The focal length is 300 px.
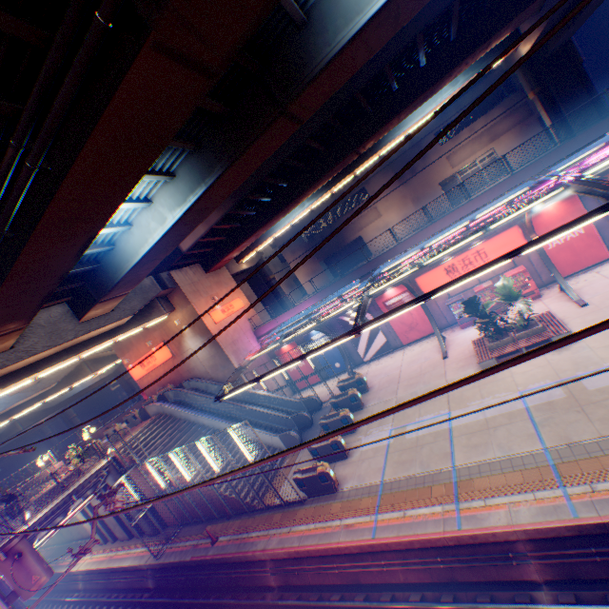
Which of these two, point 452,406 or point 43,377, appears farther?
point 43,377

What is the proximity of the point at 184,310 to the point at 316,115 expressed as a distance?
17.3m

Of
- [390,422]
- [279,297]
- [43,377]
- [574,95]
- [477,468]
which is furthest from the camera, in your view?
[279,297]

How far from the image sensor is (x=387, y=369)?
71.9 feet

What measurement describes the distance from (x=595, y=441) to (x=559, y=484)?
1.89 m

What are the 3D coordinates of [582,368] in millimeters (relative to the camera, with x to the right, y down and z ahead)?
(10797, 2492, 11812)

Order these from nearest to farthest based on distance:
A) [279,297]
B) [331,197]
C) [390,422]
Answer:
1. [390,422]
2. [279,297]
3. [331,197]

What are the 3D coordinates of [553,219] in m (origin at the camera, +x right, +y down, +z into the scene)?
(14.49, -4.96, 17.73)

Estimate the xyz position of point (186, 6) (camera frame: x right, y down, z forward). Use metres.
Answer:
(-2.01, -5.10, 5.21)

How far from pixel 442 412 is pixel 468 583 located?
20.9 ft

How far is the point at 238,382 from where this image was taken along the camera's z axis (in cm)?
2548

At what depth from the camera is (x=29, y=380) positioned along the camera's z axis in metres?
16.5

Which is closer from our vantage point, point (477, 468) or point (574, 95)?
point (477, 468)

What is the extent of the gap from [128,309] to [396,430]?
18.2 meters

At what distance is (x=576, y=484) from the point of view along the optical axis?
844 cm

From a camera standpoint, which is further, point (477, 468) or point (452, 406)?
point (452, 406)

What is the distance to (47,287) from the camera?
11.5 meters

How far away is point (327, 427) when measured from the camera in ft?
58.7

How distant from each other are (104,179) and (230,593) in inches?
686

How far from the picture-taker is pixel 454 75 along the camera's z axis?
17828 millimetres

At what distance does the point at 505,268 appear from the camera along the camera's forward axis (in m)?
19.5

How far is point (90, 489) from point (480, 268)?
2557 centimetres

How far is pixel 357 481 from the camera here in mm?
13531
